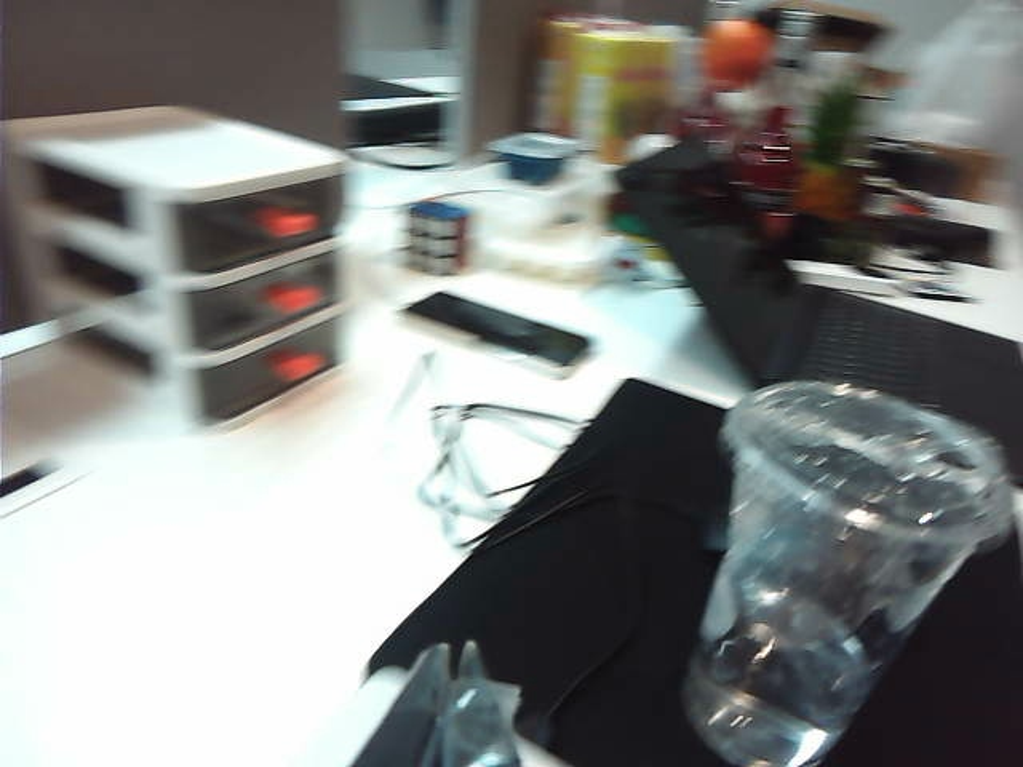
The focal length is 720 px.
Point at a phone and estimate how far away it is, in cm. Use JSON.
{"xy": [497, 329], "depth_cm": 61.6}
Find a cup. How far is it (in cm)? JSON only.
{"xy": [831, 561], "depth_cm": 23.9}
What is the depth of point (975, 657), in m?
0.37
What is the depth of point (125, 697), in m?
0.30
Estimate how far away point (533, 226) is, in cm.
75.6
